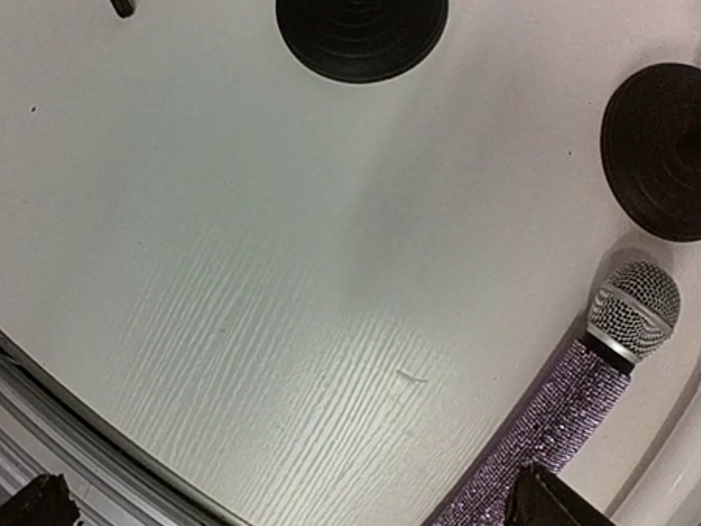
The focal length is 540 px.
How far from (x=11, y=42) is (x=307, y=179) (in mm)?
293

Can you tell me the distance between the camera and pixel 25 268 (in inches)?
14.14

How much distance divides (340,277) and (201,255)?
3.60 inches

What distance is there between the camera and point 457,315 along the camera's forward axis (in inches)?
12.35

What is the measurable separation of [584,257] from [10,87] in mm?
446

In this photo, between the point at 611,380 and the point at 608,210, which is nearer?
the point at 611,380

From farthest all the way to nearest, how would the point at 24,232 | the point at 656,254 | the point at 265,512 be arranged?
the point at 24,232 → the point at 265,512 → the point at 656,254

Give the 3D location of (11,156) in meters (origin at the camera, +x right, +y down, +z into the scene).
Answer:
(-0.269, -0.084, 0.361)

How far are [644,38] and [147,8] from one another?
346 millimetres

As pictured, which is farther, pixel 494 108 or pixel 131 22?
pixel 131 22

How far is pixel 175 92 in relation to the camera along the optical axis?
13.29 inches

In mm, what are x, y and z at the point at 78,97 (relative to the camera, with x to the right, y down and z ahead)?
(-201, -124, 350)

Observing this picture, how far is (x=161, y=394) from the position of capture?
343 millimetres

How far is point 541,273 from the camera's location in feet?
1.003

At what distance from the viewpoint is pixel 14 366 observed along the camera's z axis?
361mm

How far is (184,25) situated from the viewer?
13.25 inches

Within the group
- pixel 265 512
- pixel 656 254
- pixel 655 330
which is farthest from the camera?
pixel 265 512

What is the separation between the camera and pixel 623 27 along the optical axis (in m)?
0.293

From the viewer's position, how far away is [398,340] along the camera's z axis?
0.319 m

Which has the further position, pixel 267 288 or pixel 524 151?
pixel 267 288

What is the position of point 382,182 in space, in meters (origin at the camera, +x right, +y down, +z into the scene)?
(0.019, -0.048, 0.319)

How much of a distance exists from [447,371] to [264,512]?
0.514ft

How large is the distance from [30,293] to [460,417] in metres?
0.322
